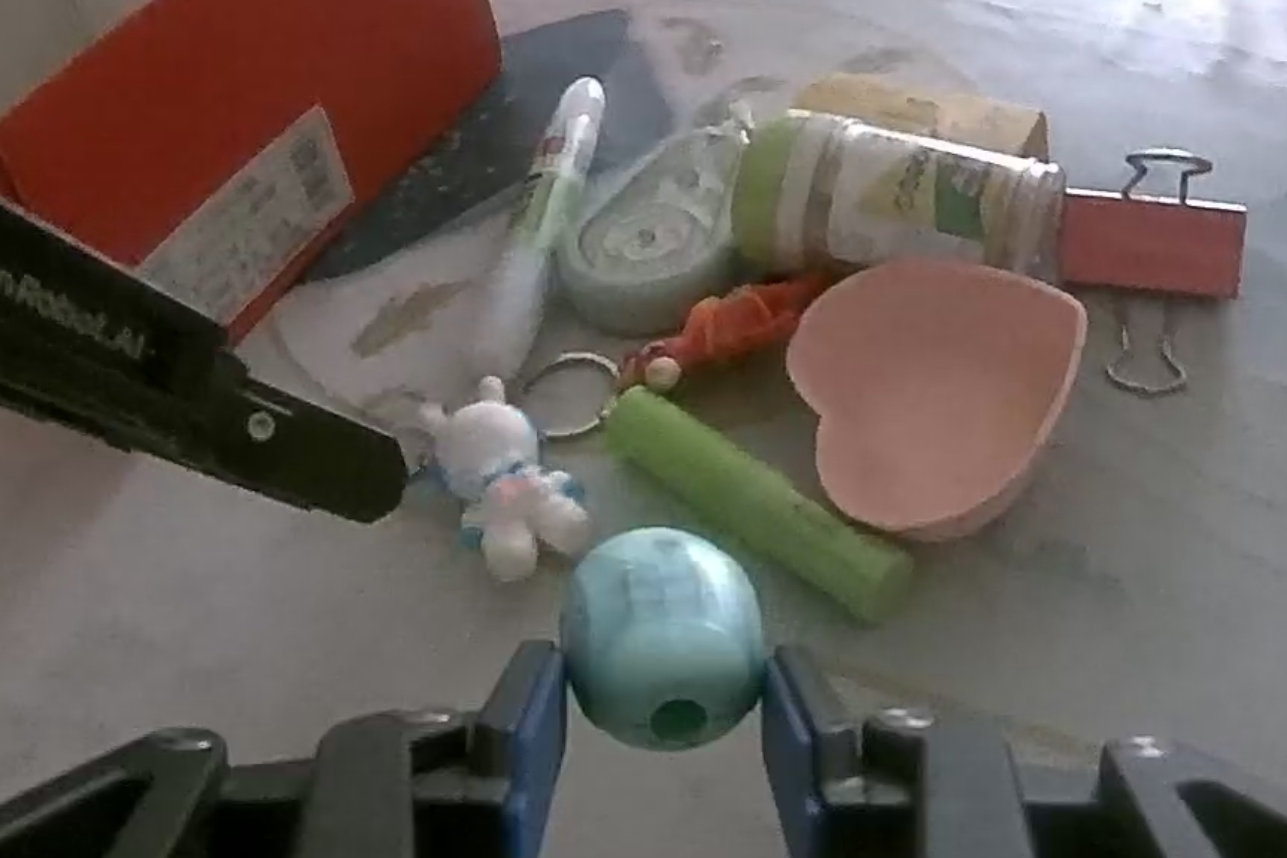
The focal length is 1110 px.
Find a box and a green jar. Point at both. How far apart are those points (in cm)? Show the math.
Box: pixel (977, 121), depth ≈ 29.6 cm
Green jar: pixel (828, 188), depth ≈ 27.1 cm
Gap across the image ≈ 5.3 cm
Depth gap = 29.6 − 27.1 = 2.5 cm
Distance = √(gap across the image² + depth gap²) = √(5.3² + 2.5²) = 5.9 cm
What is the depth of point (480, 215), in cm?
35.4
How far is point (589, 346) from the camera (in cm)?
30.1
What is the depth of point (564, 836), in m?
0.21
